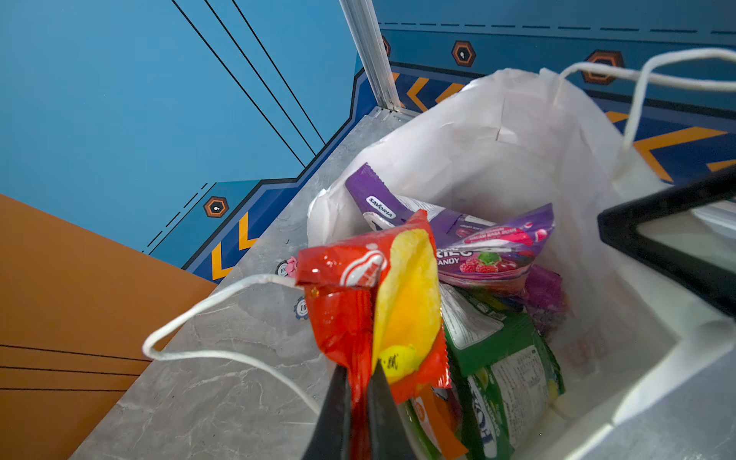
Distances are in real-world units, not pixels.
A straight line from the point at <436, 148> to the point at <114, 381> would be 74.3 cm long.
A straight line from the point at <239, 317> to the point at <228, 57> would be 43.7 cm long.
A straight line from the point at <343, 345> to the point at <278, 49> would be 53.5 cm long.
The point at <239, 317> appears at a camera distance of 50.5 cm.
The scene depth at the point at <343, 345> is 8.2 cm.
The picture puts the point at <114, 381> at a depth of 52.9 cm.
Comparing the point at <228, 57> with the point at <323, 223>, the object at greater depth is the point at <228, 57>.
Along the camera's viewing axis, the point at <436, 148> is 21.4 cm out.
